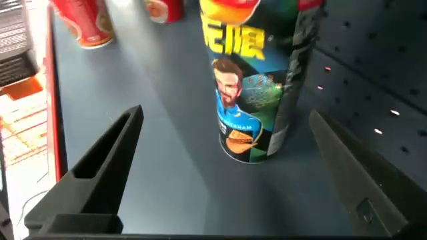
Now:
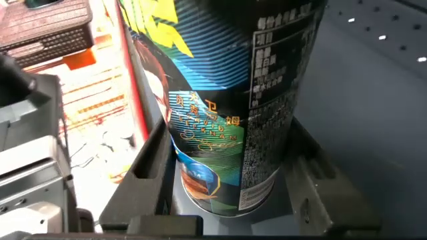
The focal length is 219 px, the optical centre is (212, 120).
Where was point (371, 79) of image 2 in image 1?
hidden
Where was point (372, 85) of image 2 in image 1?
hidden
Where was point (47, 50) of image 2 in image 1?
out of view
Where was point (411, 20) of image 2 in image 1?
hidden
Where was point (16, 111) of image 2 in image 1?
out of view
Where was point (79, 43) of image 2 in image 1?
[21, 71]
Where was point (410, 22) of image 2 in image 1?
hidden
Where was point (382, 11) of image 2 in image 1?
hidden
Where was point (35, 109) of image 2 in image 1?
out of view
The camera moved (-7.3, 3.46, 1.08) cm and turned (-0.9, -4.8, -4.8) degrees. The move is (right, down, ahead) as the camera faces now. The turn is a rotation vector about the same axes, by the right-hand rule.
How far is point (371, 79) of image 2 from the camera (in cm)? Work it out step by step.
Match in image 1: hidden, so can't triangulate
Depth ≈ 24.6 cm
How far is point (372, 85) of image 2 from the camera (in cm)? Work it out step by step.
Match in image 1: hidden, so can't triangulate
Depth ≈ 24.2 cm
